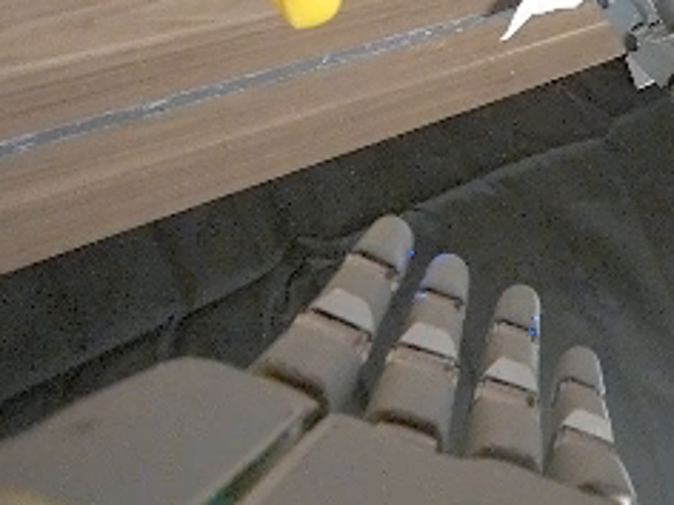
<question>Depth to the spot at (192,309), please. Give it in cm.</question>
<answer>65.0</answer>
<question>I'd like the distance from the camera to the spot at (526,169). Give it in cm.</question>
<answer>73.9</answer>
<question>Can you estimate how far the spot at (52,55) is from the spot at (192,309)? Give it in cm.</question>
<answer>36.2</answer>
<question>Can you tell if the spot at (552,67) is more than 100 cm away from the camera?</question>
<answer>No.</answer>
